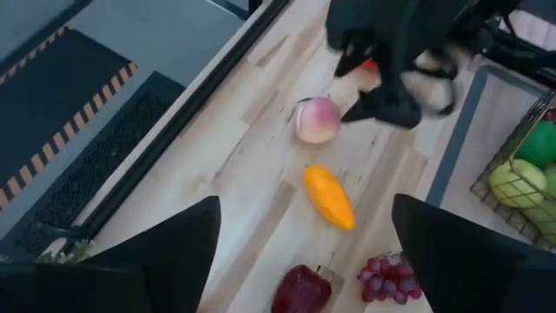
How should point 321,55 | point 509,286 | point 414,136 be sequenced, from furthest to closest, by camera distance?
point 321,55 > point 414,136 > point 509,286

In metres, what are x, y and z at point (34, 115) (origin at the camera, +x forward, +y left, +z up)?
(1.394, 1.234, 0.221)

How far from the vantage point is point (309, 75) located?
22.04 inches

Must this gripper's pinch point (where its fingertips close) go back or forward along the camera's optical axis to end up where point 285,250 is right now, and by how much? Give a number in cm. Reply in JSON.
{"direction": "forward", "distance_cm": 32.9}

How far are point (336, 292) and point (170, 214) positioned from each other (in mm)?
283

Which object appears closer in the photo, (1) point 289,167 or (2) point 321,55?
(1) point 289,167

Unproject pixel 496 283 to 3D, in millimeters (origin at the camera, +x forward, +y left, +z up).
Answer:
(61, -47, -27)

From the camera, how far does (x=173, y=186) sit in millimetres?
460

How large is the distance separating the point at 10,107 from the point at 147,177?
150.1 centimetres

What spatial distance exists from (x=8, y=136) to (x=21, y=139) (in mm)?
63

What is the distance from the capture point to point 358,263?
44.1 cm

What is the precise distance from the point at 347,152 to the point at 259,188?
17.2 centimetres

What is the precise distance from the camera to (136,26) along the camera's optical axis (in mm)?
1658

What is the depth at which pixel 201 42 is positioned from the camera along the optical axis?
5.423 ft

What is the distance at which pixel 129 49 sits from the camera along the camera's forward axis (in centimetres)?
159.4

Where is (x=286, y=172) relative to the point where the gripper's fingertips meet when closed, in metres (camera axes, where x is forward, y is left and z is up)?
(0.374, 0.001, -0.004)

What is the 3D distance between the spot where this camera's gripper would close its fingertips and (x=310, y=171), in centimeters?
34.3

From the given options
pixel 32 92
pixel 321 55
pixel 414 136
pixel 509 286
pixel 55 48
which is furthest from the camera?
pixel 55 48

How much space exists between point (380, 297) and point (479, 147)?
348mm

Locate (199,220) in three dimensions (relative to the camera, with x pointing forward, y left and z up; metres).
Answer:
(0.085, 0.025, -0.019)

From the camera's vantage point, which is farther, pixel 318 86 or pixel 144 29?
pixel 144 29

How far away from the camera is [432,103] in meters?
0.559

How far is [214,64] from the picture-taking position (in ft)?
1.762

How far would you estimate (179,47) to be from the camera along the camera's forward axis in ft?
5.339

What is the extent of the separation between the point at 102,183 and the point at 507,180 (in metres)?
0.879

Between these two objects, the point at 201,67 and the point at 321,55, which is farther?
the point at 201,67

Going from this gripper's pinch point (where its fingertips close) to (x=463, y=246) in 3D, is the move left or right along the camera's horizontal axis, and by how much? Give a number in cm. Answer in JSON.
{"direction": "right", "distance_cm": 3.6}
